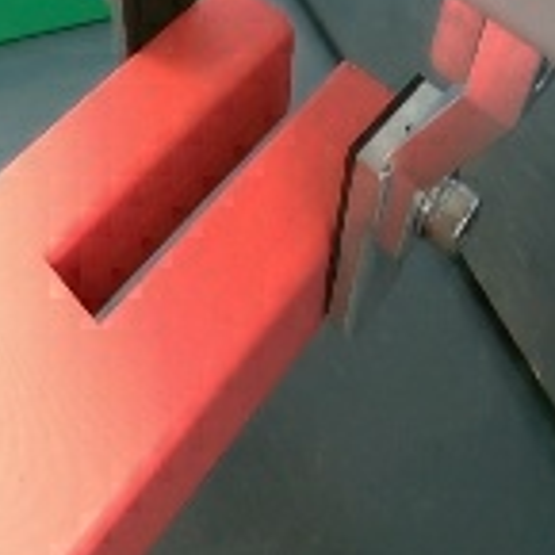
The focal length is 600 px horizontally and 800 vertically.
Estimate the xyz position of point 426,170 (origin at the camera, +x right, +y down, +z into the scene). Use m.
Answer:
(0.027, -0.015, 0.113)

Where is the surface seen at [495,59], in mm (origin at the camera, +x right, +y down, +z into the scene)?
(36, -27, 102)

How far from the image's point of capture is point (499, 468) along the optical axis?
230 millimetres

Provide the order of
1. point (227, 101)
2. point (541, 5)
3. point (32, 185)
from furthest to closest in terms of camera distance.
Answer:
point (227, 101) → point (32, 185) → point (541, 5)

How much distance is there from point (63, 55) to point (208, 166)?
0.201m

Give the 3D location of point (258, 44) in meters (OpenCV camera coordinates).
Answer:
(-0.005, -0.045, 0.156)

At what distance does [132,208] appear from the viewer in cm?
13.9

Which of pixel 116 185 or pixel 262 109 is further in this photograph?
pixel 262 109

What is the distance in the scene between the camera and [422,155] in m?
0.113

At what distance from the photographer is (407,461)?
0.745 feet

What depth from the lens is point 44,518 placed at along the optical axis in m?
0.098

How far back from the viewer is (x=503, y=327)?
10.23 inches

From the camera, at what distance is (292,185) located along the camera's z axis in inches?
5.32

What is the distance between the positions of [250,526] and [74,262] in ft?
0.363

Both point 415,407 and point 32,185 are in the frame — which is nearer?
point 32,185

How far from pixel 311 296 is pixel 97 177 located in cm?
5.2

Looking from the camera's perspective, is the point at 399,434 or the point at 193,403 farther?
the point at 399,434

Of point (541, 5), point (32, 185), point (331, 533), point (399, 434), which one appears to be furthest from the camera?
point (399, 434)

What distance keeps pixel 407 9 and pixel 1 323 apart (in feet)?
0.803

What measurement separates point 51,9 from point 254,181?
235 millimetres

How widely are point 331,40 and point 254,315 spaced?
237 mm

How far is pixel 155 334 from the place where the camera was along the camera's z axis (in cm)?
11.6

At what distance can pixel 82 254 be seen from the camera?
131 millimetres
